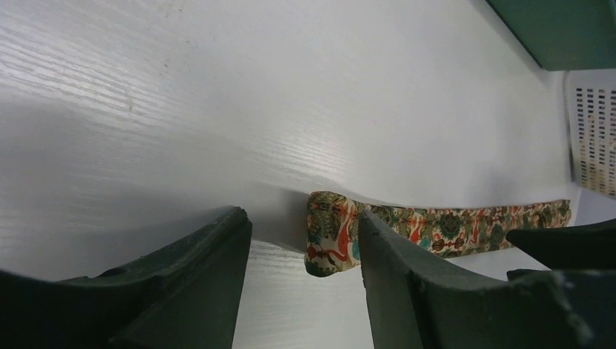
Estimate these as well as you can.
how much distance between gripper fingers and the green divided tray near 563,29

About 33.4 cm.

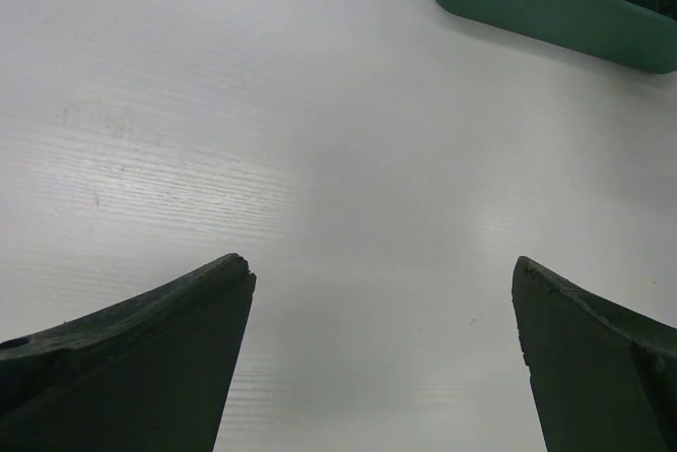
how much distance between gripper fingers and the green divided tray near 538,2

About 25.9 cm.

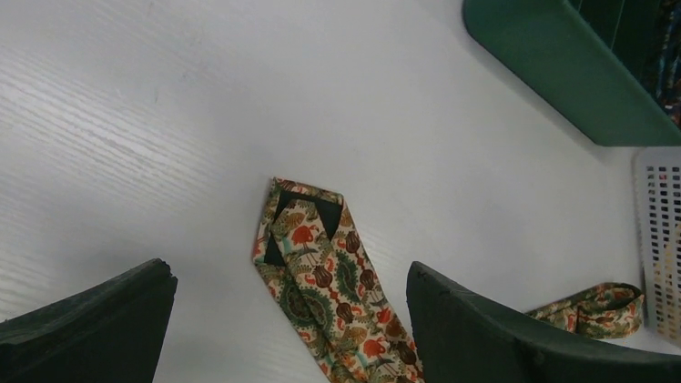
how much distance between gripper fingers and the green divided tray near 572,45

About 30.8 cm.

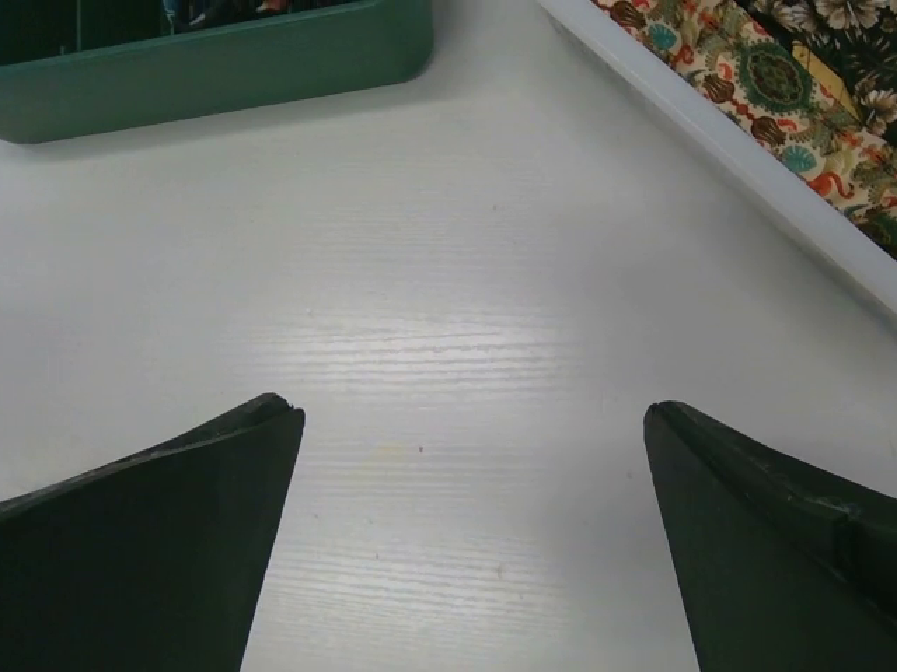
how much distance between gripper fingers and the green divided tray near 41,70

About 29.5 cm.

